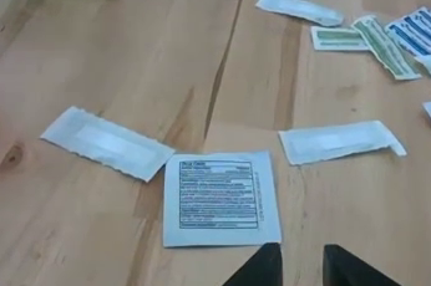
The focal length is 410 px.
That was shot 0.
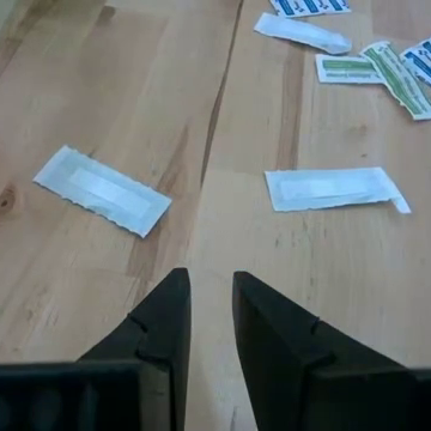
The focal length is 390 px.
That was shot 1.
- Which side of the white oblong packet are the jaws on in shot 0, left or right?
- left
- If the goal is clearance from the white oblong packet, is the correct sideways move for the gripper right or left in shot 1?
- right
